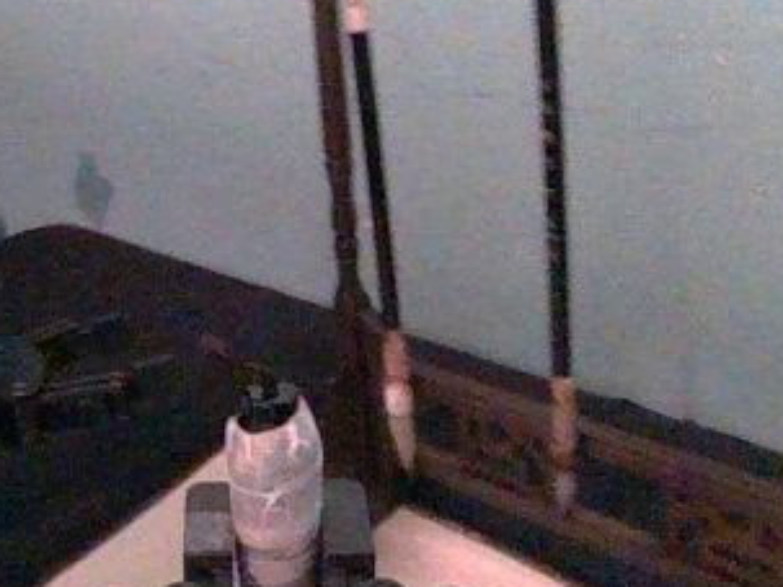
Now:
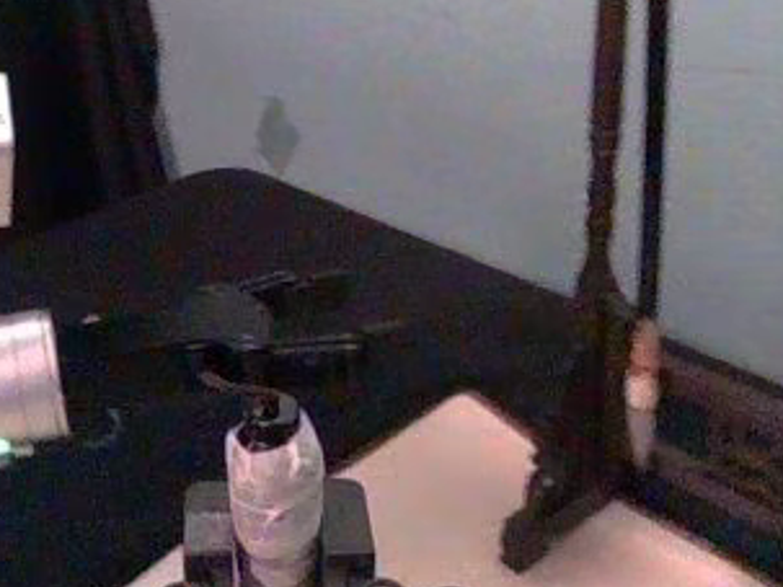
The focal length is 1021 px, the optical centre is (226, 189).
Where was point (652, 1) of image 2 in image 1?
[354, 38]
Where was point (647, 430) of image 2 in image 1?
[408, 434]
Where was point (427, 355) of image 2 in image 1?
[231, 388]
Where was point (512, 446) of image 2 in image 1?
hidden
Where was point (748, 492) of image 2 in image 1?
[497, 481]
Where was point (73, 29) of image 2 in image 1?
out of view
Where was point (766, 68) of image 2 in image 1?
[500, 91]
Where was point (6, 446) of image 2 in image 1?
out of view
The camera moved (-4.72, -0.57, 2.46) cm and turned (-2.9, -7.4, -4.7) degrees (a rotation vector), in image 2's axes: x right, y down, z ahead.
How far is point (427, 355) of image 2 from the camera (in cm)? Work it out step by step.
Match in image 1: (231, 388)
Lens distortion: small
Corrected for the turn = (231, 388) rotated by (2.9, 7.4, 4.7) degrees = (349, 341)
Shift in x = 349 − 427 = -78 px
Pixels from centre = 349 − 226 = 123 px
Depth = (focal length × move right − pixels from centre × move ahead) ÷ shift = (1021 × (-4.72) − 123 × 2.46) ÷ (-78) = (-4819.12 − 302.58) ÷ (-78) = -5121.7 ÷ (-78) = 65.7 cm
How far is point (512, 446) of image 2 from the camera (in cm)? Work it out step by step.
Match in image 1: hidden, so can't triangulate
Depth ≈ 55.2 cm
